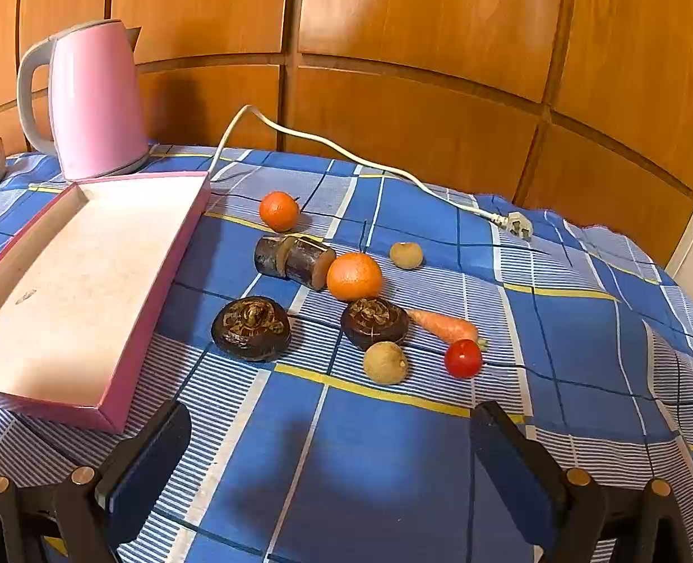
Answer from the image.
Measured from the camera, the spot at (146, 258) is 258 millimetres away.
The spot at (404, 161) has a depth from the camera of 495 millimetres.
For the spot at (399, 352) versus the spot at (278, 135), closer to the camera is the spot at (399, 352).
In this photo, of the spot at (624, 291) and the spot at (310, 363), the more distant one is the spot at (624, 291).
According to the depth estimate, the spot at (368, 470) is 157 millimetres from the camera.
